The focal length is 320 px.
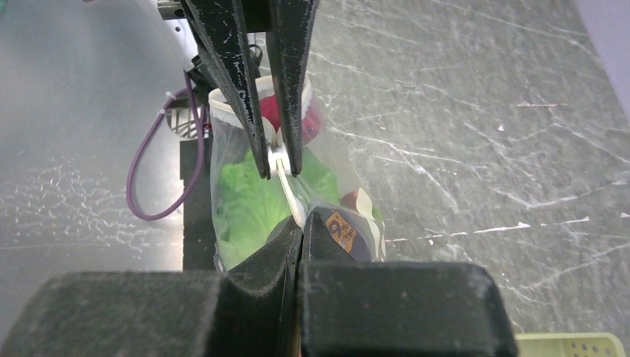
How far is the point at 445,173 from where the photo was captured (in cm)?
54.7

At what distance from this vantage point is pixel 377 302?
0.03m

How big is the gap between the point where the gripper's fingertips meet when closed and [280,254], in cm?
6.0

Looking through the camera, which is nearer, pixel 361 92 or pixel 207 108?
pixel 207 108

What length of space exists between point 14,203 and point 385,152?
570mm

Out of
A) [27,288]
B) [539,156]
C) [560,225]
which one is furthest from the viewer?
[539,156]

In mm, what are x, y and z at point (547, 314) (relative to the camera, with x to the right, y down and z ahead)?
(346, 210, 488)

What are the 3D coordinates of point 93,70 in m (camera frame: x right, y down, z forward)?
(-0.388, -0.183, 0.546)

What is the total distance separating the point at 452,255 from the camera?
0.50m

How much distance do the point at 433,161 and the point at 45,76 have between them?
0.67 meters

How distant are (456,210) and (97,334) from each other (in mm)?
556

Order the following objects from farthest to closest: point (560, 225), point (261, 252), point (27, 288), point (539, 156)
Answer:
point (539, 156) > point (560, 225) > point (27, 288) > point (261, 252)

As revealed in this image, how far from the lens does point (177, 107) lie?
53.3cm

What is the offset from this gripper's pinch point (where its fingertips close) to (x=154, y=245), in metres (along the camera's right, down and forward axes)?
(-0.235, 0.080, 0.315)

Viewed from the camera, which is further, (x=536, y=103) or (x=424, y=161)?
(x=536, y=103)

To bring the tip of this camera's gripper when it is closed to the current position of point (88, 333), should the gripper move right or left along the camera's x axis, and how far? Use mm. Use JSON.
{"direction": "left", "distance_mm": 16}

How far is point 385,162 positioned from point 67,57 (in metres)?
0.57

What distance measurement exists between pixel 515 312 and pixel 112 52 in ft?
2.59

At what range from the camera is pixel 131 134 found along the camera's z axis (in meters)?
0.51

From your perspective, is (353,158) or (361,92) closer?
(353,158)

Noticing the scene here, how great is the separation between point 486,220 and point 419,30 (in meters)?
0.39

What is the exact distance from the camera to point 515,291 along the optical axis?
0.49m

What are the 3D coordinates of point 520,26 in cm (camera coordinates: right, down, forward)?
(42.1, -31.7, 67.2)

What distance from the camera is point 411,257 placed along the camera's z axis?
1.628 feet

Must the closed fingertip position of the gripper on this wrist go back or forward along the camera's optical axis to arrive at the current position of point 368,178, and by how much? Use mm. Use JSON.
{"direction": "forward", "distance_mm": 382}

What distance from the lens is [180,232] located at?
1.553ft

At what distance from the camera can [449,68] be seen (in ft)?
2.03
